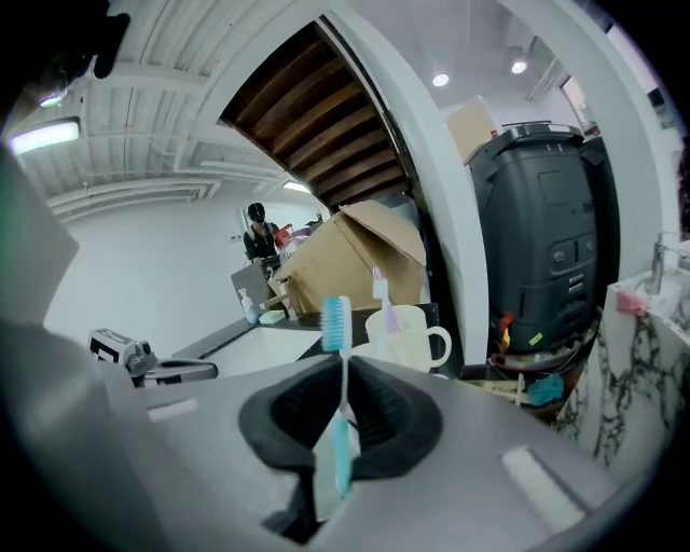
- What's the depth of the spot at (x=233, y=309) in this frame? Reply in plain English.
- The spot at (x=233, y=309) sits 6.9 ft from the camera.
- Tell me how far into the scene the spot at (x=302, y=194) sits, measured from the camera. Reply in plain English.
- The spot at (x=302, y=194) sits 11.9 ft from the camera.
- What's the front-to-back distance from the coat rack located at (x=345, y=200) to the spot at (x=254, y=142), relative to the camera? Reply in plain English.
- There isn't a coat rack in this view.
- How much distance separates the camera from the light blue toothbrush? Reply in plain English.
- In this image, the depth of the light blue toothbrush is roughly 0.3 ft.
